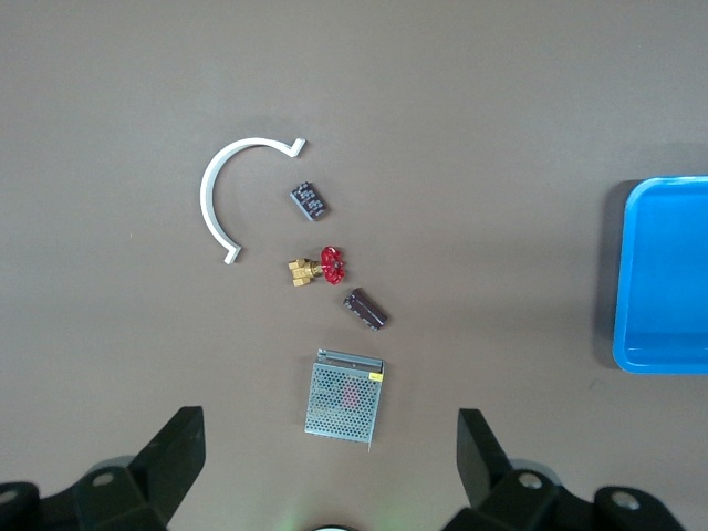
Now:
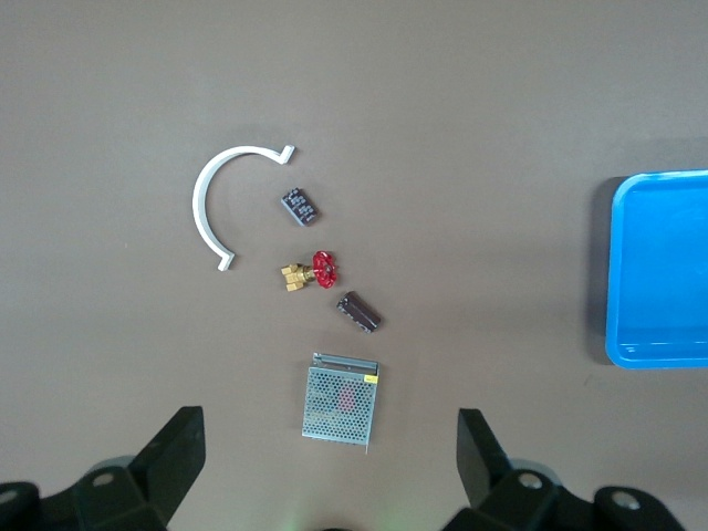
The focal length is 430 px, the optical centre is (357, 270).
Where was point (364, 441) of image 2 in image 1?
[367, 439]
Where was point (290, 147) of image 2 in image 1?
[301, 140]
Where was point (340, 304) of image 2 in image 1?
[346, 301]
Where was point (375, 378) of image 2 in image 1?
[380, 376]
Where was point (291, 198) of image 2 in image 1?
[300, 192]
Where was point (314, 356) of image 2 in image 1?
[319, 353]
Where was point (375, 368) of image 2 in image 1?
[380, 366]
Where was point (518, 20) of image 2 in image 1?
[537, 17]
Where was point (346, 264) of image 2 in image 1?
[354, 261]
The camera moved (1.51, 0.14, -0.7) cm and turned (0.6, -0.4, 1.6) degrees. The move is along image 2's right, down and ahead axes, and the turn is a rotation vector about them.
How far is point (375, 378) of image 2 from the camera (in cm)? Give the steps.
In image 1: (380, 376)
Lens distortion: small
With the camera's turn undone = (380, 376) rotated by (-0.6, 0.4, -1.6) degrees = (386, 380)
Shift in x = 386 - 375 = 11 px
Pixels from centre = 386 - 357 = 29 px
Depth = (focal length · move right - pixels from centre · move ahead) / shift = (430 · 1.51 - 29 · (-0.7)) / 11 = (649.3 - (-20.3)) / 11 = 669.6 / 11 = 60.9 cm
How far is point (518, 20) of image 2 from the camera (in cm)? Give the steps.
In image 1: (537, 17)
Lens distortion: small
With the camera's turn undone = (537, 17) rotated by (-0.6, 0.4, -1.6) degrees = (532, 17)
Shift in x = 532 - 518 = 14 px
Pixels from centre = 532 - 357 = 175 px
Depth = (focal length · move right - pixels from centre · move ahead) / shift = (430 · 1.51 - 175 · (-0.7)) / 14 = (649.3 - (-122.5)) / 14 = 771.8 / 14 = 55.1 cm
